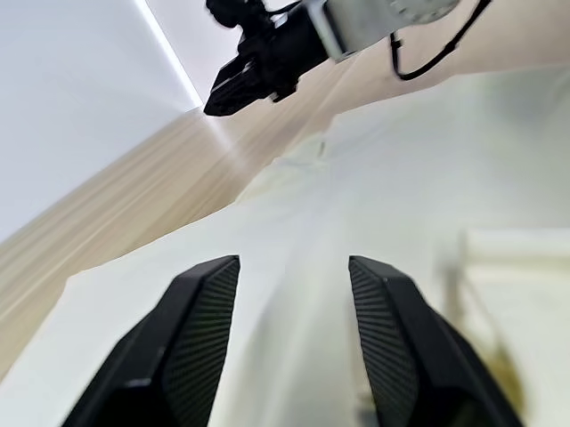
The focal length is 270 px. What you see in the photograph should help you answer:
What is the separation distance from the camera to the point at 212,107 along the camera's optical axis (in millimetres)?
280

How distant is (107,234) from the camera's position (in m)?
0.353

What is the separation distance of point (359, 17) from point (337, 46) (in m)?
0.028

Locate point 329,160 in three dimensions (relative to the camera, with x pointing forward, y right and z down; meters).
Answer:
(0.271, 0.041, -0.071)

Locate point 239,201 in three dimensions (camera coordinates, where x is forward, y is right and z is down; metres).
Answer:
(0.283, -0.053, -0.031)

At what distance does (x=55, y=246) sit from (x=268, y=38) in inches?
15.58

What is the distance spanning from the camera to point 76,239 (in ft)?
1.237

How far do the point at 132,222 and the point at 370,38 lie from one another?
0.338 metres

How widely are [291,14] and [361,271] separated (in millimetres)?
272

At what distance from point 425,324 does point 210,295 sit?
5.5cm

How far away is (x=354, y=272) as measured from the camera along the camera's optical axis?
3.76 inches

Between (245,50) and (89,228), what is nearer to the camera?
(245,50)

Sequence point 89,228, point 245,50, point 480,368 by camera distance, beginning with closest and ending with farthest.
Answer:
point 480,368, point 245,50, point 89,228

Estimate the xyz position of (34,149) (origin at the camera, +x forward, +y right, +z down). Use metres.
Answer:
(0.545, -0.519, -0.165)

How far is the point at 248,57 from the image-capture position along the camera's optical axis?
0.883 ft

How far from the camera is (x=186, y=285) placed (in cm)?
7.2

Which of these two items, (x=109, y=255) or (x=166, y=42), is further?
(x=166, y=42)

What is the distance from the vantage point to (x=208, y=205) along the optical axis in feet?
1.008

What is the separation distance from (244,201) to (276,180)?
0.133 ft

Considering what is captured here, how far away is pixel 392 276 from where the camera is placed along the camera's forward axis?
0.074m

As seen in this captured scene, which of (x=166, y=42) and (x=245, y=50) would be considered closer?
(x=245, y=50)

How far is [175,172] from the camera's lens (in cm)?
44.3

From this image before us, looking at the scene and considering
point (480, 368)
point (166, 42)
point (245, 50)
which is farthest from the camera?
point (166, 42)
